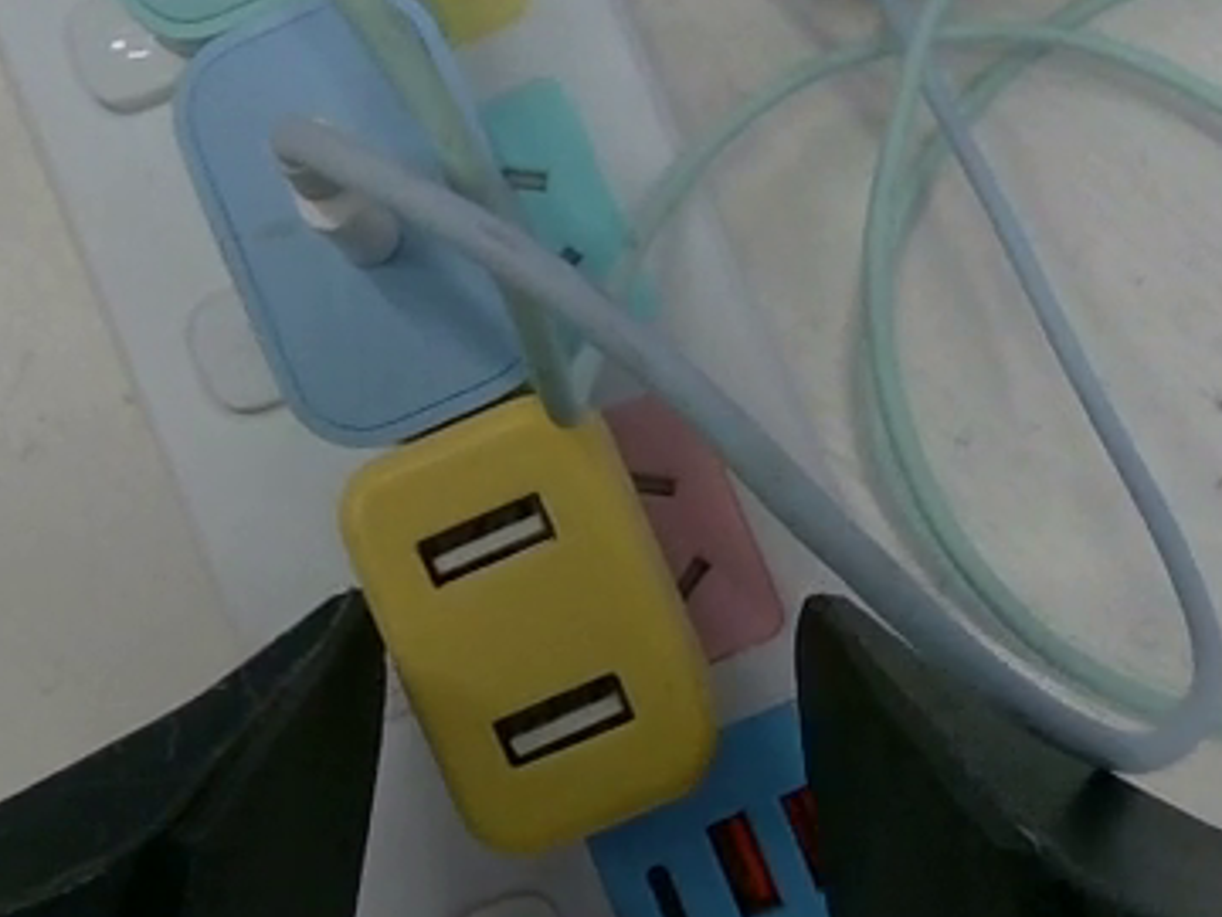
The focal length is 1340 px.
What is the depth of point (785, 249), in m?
0.196
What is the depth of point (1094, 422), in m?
0.195
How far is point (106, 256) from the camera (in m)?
0.172
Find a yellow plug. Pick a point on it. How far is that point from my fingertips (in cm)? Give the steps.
Where the fingertips would meet: pixel (588, 627), depth ~ 14.9 cm
Yellow plug: pixel (517, 582), depth ~ 12.4 cm
Forward = object depth - fingertip depth = 12.4 - 14.9 = -2.5 cm
Right of the fingertips ~ -0.6 cm
Down from the fingertips ~ -0.7 cm
Total distance = sqrt(forward**2 + right**2 + down**2) = sqrt((-2.5)**2 + (-0.6)**2 + (-0.7)**2) = 2.7 cm
